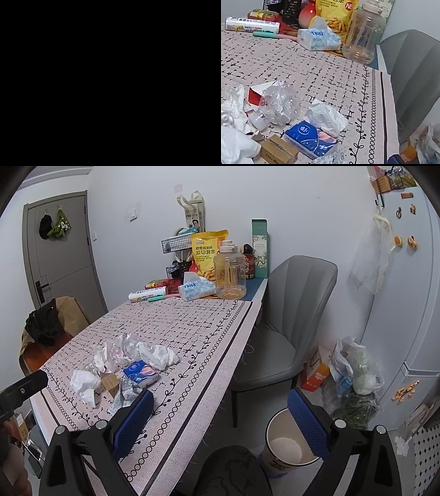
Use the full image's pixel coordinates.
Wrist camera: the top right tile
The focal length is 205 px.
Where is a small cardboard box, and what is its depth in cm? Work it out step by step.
Position in the image: (279, 153)
Edge pixels: (268, 163), (285, 140)
Span in pixels = √((285 − 268)² + (163 − 140)²) = 29 px
Real span ≈ 4.0 cm
Depth = focal length × real span ÷ span in pixels = 205 × 4.0 ÷ 29 = 28.3 cm
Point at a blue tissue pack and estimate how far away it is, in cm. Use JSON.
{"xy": [312, 138], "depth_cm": 31.0}
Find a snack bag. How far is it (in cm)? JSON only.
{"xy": [340, 1], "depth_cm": 75.3}
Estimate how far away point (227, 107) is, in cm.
31.6
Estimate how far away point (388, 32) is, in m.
1.008
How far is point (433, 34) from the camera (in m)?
0.924
